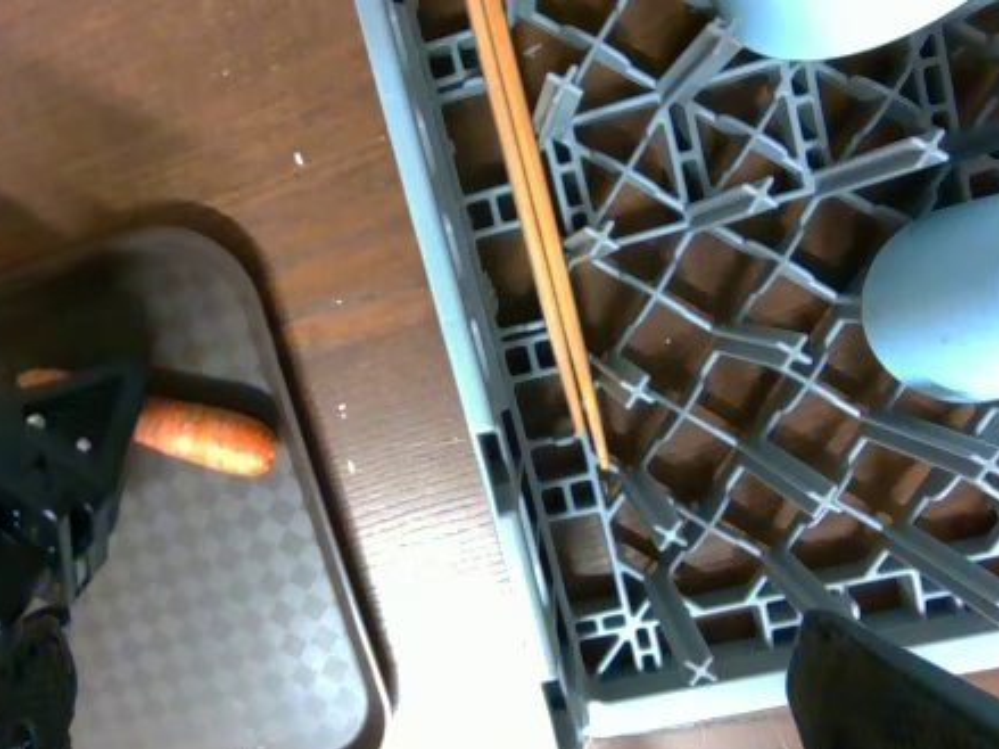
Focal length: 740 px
- the carrot along-axis offset from fingertips: 239 millimetres
- left or right from the jaws to the carrot: left
